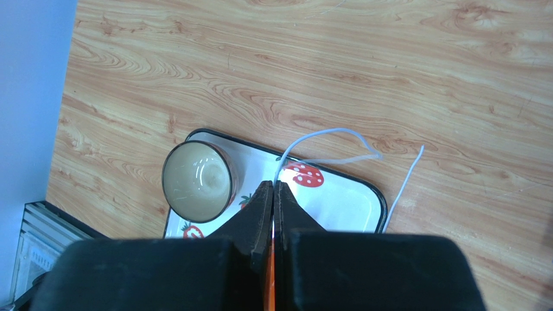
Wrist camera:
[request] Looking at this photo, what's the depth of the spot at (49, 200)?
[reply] 67.5 cm or so.
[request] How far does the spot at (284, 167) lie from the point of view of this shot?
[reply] Depth: 44.6 cm.
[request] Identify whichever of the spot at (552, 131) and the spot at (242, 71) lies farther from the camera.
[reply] The spot at (242, 71) lies farther out.
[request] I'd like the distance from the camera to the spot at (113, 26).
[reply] Maybe 57.1 cm.
